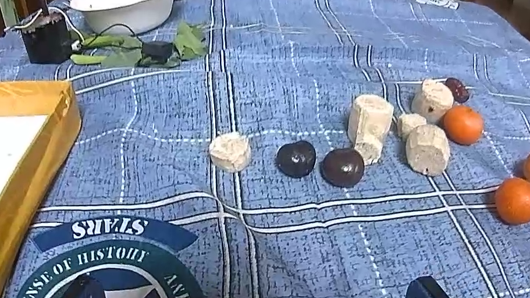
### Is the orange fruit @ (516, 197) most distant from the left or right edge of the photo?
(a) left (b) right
(a)

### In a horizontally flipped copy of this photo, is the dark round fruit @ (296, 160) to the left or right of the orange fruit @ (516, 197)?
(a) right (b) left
(a)

